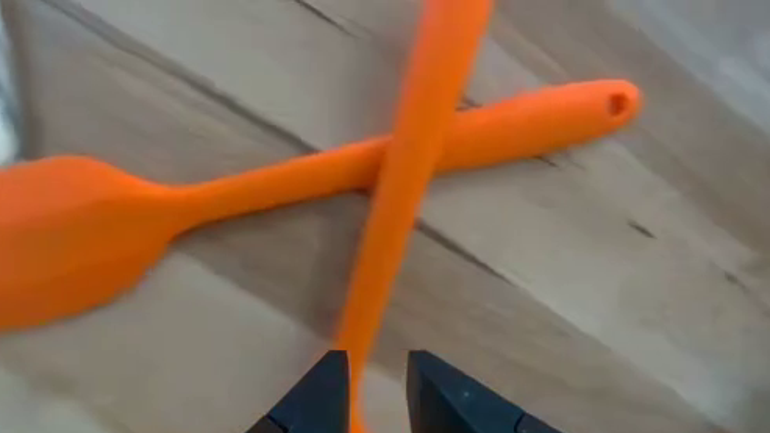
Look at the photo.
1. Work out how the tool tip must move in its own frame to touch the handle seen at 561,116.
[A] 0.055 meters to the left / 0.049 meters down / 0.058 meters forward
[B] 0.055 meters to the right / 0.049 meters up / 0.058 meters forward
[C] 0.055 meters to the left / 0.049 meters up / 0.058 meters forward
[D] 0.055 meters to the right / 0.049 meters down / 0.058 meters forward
[B]
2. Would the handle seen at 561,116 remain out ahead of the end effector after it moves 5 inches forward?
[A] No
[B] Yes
[A]
